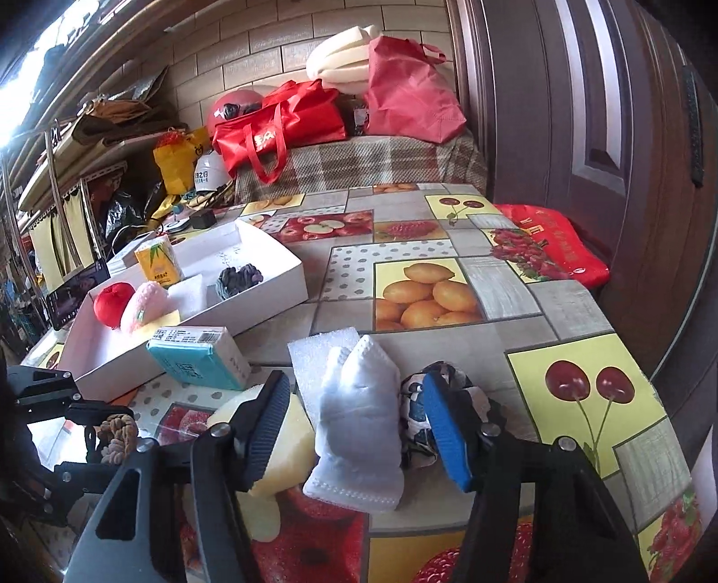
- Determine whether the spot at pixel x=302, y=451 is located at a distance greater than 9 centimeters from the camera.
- Yep.
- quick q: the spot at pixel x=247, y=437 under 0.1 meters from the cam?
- Yep.
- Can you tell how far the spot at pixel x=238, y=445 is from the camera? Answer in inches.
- ~2.6 inches.
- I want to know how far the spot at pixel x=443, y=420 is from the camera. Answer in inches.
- ~3.3 inches.
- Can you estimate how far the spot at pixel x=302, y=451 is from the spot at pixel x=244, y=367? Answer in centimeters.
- ~9.4 centimeters.
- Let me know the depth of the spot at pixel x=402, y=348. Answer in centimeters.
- ~21.2 centimeters.
